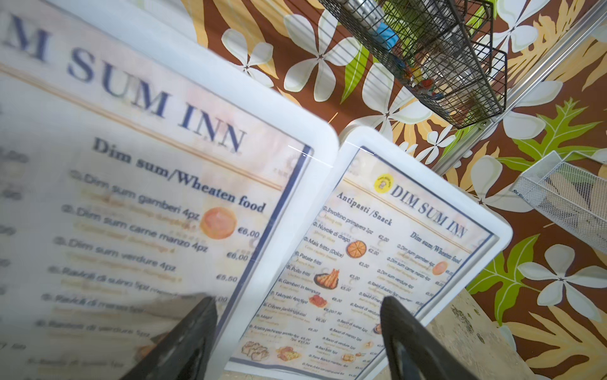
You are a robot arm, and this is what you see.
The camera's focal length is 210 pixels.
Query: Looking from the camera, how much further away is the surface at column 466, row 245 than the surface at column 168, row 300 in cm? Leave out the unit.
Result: 7.7
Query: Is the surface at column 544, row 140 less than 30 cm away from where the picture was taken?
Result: no
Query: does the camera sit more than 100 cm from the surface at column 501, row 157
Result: no
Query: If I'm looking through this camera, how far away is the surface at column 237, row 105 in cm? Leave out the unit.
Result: 7.4
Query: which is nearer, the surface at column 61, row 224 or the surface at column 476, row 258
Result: surface at column 61, row 224
